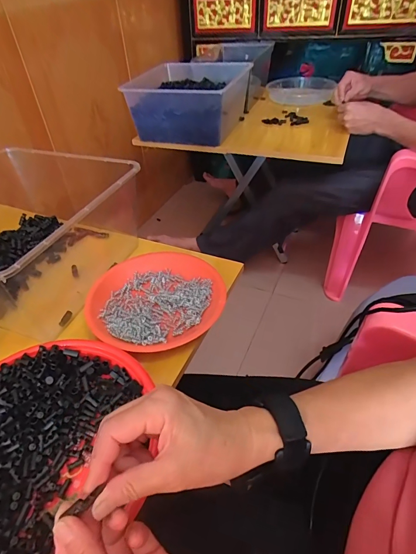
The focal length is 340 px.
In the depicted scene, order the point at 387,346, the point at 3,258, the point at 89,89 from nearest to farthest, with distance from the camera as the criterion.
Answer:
the point at 387,346
the point at 3,258
the point at 89,89

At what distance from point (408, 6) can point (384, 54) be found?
0.186 m

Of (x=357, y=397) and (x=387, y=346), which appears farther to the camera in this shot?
(x=387, y=346)

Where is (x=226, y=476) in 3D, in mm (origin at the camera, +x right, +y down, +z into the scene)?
(13, 146, 242)

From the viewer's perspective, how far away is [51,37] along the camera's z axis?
38.00 inches

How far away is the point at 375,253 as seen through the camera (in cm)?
139.5

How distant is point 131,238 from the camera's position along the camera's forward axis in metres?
0.623

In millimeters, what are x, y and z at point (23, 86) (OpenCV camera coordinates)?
(-491, -504, 896)

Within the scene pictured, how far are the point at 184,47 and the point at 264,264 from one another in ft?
3.197

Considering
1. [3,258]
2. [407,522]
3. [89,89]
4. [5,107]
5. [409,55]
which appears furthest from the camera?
[409,55]

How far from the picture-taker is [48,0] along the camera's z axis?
0.916 m

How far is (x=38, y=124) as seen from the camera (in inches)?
37.76

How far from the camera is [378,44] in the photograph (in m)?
1.418

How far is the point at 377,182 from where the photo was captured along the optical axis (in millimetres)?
930

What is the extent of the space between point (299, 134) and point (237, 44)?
1.713 ft

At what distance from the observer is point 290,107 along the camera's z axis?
45.63 inches

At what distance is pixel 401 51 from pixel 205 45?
0.755m

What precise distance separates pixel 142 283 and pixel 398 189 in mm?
740

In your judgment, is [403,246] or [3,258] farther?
[403,246]

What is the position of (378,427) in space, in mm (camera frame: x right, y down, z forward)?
(147, 130, 291)

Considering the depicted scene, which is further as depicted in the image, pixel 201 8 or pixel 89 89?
pixel 201 8

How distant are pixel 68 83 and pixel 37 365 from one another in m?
1.011

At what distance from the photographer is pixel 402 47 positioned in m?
1.329
